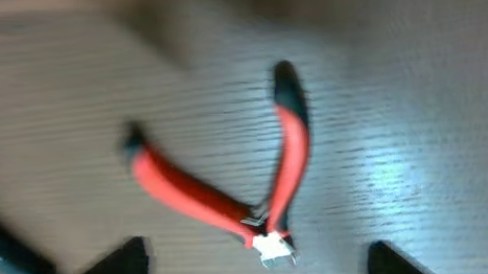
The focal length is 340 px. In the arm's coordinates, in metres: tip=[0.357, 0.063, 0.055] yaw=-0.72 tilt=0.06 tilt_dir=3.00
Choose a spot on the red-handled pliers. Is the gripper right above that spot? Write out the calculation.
Red-handled pliers: at (196, 193)
Where the gripper would land: (265, 142)
Offset right in the image ≈ -0.031 m
Offset up in the image ≈ -0.026 m
Image right, in the arm's axes = (cos(yaw), sin(yaw)) = (cos(-0.72), sin(-0.72)) = (0.752, -0.659)
Image up, in the arm's axes = (-sin(yaw), cos(yaw)) = (0.659, 0.752)
Move = offset right × image right + offset up × image up = -0.031 × (0.752, -0.659) + (-0.026) × (0.659, 0.752) = (-0.040, 0.001) m
Target = tip + move = (0.357, 0.063) + (-0.040, 0.001) = (0.317, 0.064) m
Distance to move = √((-0.040)² + 0.001²) = 0.040 m
Lined up (within 0.02 m)? 0.040 ≥ 0.02, so no
